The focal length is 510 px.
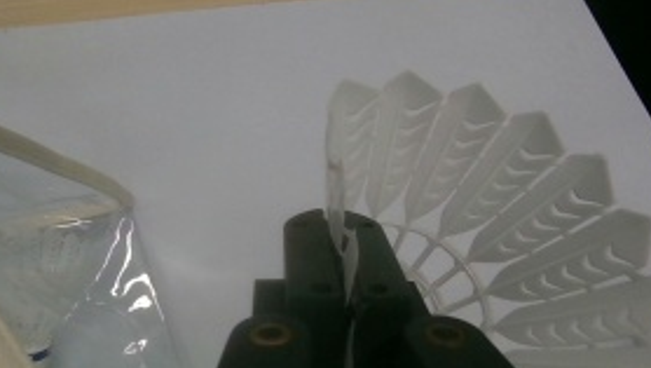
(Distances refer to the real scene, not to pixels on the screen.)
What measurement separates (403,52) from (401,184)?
34.0 centimetres

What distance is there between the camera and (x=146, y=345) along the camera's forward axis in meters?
0.302

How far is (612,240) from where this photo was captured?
0.143m

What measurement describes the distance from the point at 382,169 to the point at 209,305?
0.210m

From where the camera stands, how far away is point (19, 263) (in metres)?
0.288

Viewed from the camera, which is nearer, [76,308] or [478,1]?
[76,308]

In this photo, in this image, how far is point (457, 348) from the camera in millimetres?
69

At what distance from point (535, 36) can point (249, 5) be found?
0.313 metres

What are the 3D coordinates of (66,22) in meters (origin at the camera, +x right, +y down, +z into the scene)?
(-0.197, -0.123, 0.378)

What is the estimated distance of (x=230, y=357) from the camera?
2.57 inches

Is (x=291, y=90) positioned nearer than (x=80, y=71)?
No

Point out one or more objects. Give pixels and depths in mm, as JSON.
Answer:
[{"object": "shuttlecock", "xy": [511, 249], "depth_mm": 170}]

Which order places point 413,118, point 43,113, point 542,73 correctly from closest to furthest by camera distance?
1. point 413,118
2. point 43,113
3. point 542,73

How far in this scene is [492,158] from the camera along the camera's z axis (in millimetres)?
156

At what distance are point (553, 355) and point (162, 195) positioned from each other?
26.3cm

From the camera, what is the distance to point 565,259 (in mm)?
157

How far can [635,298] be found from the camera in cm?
14.0

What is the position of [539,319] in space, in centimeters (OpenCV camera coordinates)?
(6.8, 4.4, 16.5)
